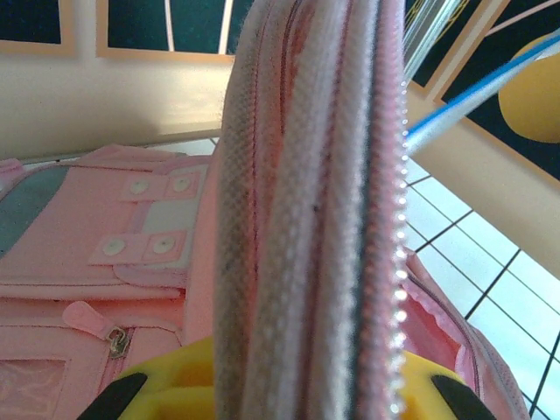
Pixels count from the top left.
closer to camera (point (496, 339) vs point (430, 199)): point (496, 339)
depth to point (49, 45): 32.5 cm
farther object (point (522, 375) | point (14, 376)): point (522, 375)
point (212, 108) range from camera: 50.1 cm
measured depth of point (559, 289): 55.3 cm
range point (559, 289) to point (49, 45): 76.3 cm
